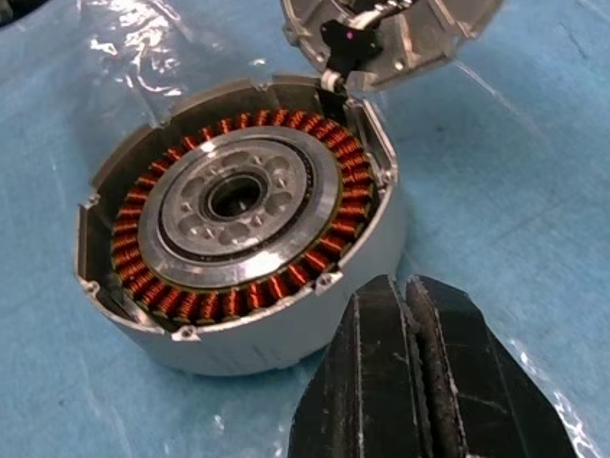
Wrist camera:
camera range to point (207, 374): 146 millimetres
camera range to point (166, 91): 250 millimetres
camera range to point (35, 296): 194 millimetres
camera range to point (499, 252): 159 millimetres
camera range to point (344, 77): 167 millimetres
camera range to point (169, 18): 289 millimetres
